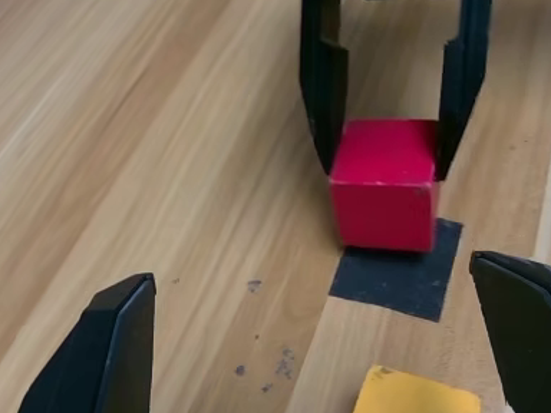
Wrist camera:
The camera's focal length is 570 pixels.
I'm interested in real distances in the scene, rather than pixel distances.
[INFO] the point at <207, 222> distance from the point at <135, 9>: 20.1 centimetres
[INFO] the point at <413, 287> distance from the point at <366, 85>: 13.3 centimetres
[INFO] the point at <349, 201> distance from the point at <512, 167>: 9.7 centimetres
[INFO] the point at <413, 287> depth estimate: 25.3 centimetres
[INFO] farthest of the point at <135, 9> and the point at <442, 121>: the point at <135, 9>
